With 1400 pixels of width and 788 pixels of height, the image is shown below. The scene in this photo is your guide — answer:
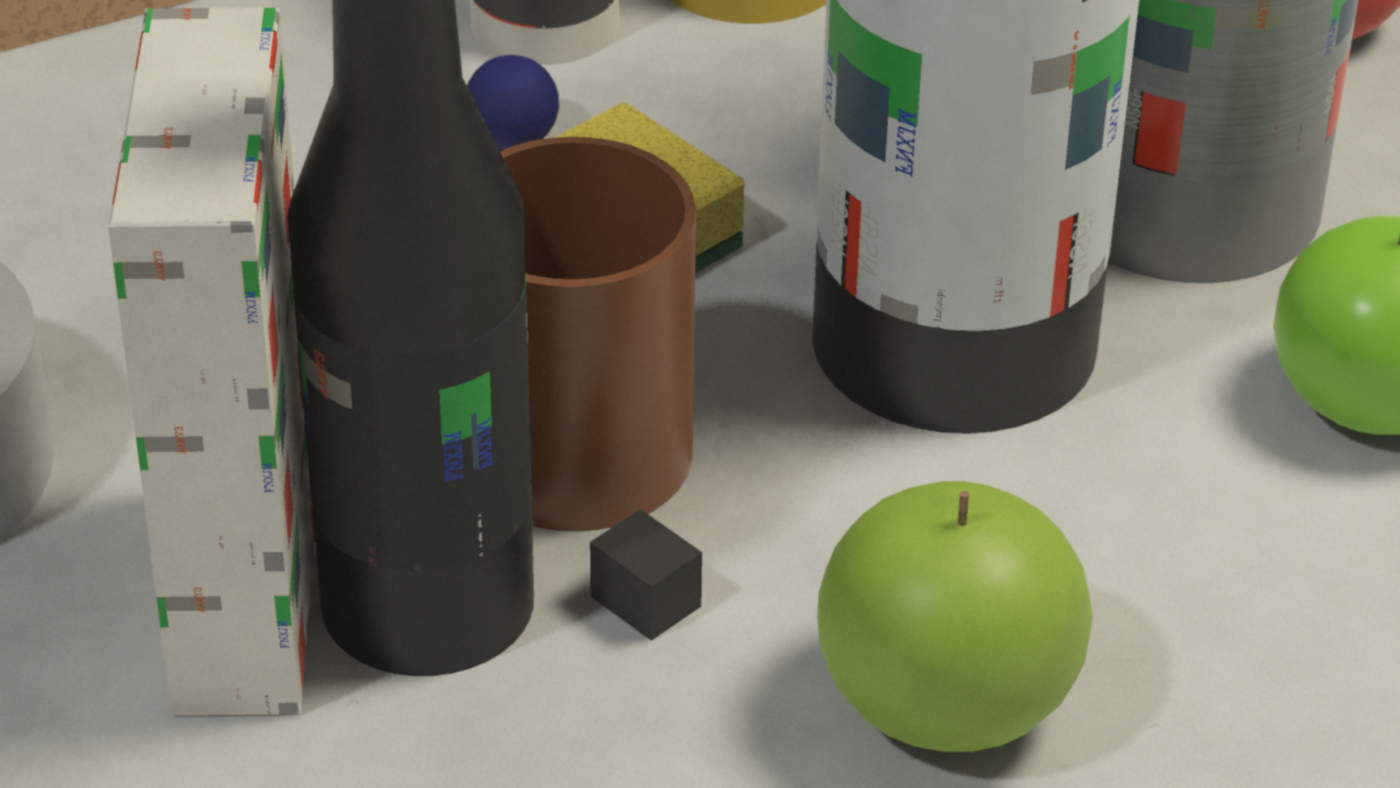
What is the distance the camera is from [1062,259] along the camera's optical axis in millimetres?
966

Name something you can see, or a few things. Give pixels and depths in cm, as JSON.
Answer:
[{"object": "mug", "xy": [606, 328], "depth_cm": 91.7}, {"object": "block", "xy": [646, 574], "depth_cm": 92.0}]

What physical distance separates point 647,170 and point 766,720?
0.162m

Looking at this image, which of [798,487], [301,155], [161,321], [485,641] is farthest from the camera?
[301,155]

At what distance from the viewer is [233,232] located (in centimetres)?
79.9

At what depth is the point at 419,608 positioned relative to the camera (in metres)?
0.902

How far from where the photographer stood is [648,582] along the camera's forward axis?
0.918 metres

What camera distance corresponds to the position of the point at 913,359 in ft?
3.227

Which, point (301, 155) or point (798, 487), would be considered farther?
point (301, 155)

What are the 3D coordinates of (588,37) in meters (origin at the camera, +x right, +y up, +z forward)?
(-0.038, 0.121, 1.140)

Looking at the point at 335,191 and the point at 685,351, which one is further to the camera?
the point at 685,351

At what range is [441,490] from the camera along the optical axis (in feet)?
2.872

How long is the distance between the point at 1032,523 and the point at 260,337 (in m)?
0.208

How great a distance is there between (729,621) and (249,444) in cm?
16.2

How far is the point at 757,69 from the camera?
1.141m

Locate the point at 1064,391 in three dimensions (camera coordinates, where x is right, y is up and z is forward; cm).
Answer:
(10.9, 0.1, 100.4)

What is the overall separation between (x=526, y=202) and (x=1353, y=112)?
31.7cm

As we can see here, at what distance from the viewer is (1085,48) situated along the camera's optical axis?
3.012ft
